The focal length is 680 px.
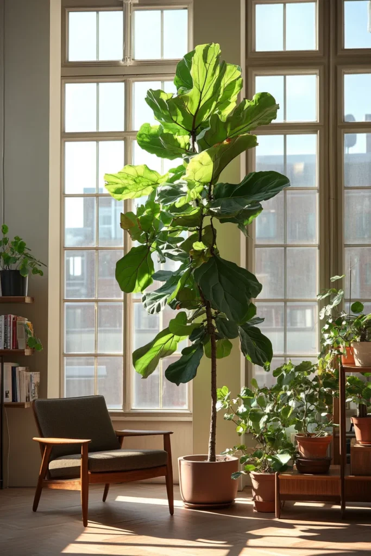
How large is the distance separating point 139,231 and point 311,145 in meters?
1.92

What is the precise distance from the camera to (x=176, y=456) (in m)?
5.60

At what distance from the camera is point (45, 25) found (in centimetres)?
572

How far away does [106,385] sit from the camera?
5820 mm

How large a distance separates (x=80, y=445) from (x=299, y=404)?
1.54 meters

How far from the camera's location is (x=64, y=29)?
6012mm

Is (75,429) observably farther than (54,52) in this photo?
No

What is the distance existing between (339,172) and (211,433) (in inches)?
93.0

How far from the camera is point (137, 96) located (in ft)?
19.6

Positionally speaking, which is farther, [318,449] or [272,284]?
[272,284]

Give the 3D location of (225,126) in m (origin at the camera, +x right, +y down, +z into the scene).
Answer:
(0.25, -0.94, 4.23)

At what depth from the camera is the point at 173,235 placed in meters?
4.54

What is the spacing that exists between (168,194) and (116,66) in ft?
7.44

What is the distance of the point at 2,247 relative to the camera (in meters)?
5.52

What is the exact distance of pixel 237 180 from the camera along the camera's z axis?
5398 millimetres

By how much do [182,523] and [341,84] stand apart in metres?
3.62

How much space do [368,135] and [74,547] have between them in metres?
3.83

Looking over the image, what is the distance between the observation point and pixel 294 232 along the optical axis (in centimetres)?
554

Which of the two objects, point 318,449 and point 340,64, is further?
point 340,64

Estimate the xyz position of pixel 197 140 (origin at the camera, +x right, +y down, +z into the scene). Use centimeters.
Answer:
(8, -87, 429)

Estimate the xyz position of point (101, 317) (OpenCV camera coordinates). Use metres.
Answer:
(-0.72, 0.34, 5.85)
